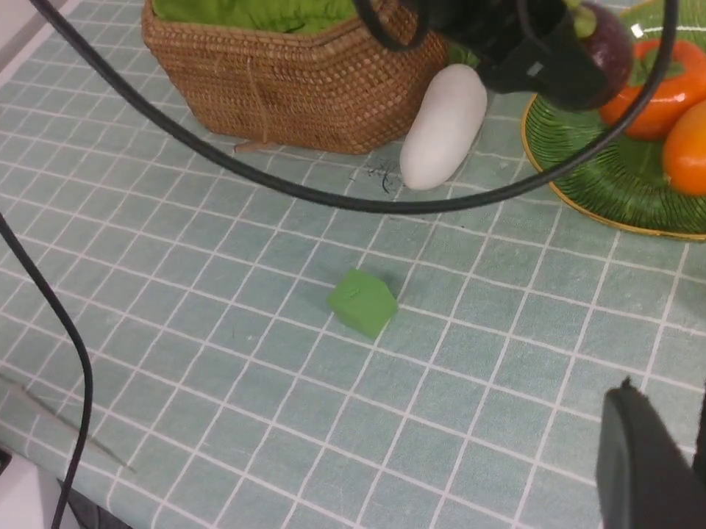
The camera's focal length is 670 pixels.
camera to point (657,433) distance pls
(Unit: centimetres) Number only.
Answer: 9.0
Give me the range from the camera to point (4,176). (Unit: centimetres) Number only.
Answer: 80.9
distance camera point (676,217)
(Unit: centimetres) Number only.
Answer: 47.3
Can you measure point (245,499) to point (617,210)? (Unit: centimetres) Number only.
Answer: 34.3
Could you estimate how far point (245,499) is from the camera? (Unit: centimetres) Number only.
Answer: 47.1
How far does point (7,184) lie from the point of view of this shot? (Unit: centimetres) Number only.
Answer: 79.7
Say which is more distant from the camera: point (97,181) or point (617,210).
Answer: point (97,181)
